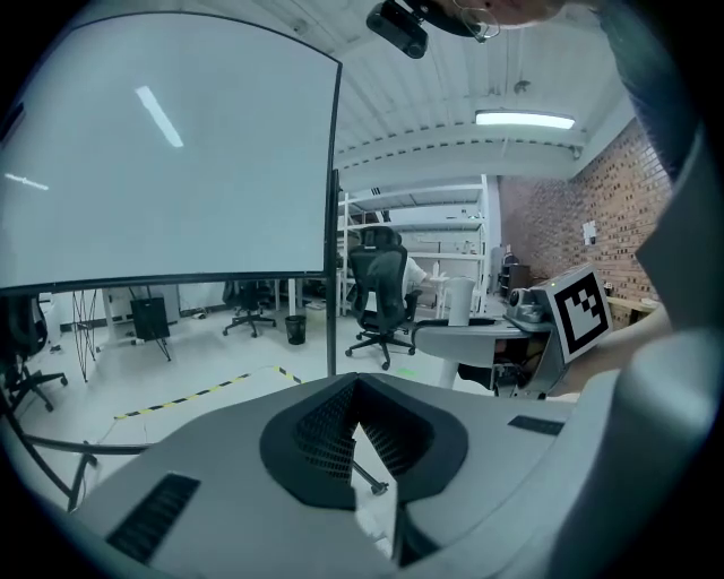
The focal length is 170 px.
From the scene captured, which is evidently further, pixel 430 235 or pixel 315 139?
pixel 430 235

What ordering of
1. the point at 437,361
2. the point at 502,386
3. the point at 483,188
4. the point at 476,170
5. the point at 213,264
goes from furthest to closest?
the point at 476,170 → the point at 483,188 → the point at 437,361 → the point at 213,264 → the point at 502,386

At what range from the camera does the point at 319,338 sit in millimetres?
1935

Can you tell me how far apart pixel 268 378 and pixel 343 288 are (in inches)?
71.44

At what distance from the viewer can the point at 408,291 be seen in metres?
1.587

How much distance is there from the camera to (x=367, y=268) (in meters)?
1.378

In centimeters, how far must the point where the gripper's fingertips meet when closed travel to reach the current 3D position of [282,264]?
36.8

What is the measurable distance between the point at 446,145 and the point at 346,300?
10.390ft

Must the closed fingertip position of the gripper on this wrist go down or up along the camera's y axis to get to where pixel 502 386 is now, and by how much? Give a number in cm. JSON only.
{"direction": "down", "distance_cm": 5.2}

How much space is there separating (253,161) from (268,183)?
0.069 meters

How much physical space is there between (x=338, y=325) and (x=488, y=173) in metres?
3.523

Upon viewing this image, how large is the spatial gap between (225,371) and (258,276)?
1.362m

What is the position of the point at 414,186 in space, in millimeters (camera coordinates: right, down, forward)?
(1868, -3130, 4901)

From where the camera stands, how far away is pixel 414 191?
2.099 m

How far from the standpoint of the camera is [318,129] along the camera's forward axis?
1.357 feet

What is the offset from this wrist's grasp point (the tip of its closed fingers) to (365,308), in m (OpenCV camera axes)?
(0.072, 0.157, 1.310)

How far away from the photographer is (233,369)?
46.14 inches

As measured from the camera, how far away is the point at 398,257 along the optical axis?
1227mm

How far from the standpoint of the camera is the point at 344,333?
212.9 centimetres

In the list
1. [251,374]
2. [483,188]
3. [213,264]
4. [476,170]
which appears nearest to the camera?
[213,264]

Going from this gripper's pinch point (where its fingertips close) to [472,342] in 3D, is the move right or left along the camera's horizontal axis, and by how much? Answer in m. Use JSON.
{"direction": "right", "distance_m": 0.092}

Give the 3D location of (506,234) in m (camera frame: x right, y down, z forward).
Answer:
(5.768, -1.875, 5.206)

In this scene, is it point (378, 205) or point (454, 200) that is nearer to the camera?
point (454, 200)

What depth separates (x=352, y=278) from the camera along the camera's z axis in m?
2.855

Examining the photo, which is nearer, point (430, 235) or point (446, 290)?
point (446, 290)

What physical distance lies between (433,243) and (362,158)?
2.275m

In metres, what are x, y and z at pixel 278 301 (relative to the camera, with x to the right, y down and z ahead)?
(-1.379, 0.324, 2.877)
